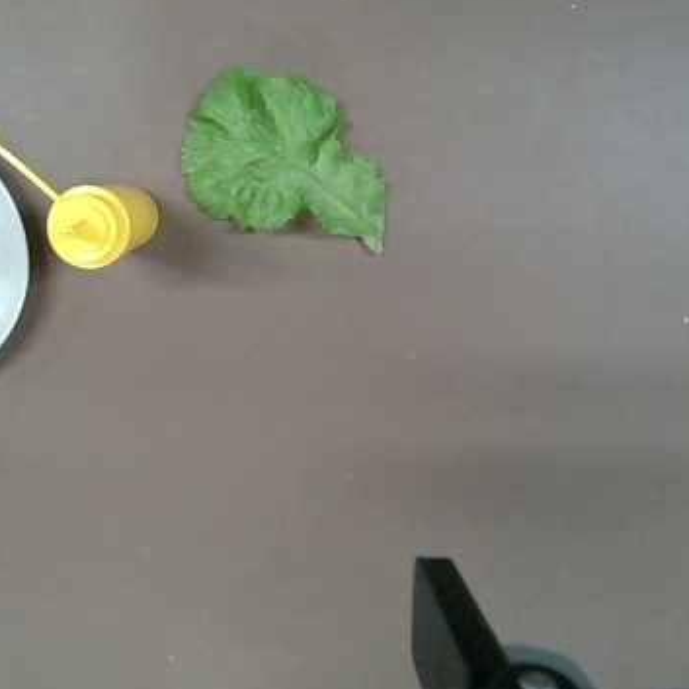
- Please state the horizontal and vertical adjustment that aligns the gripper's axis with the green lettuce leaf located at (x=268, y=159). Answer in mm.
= right by 29; up by 116
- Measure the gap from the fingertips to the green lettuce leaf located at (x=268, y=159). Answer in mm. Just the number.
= 421
